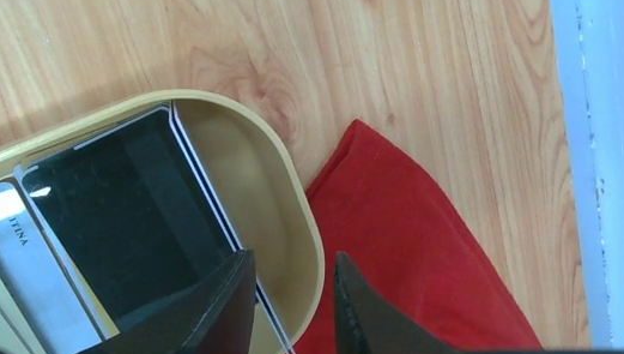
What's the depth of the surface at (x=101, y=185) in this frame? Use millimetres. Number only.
174
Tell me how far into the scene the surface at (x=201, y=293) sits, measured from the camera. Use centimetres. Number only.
10.7
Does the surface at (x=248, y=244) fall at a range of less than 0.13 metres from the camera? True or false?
false
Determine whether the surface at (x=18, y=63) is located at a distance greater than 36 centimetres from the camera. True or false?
false
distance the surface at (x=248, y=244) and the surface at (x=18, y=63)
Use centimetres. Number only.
10.5
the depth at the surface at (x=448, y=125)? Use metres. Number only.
0.238
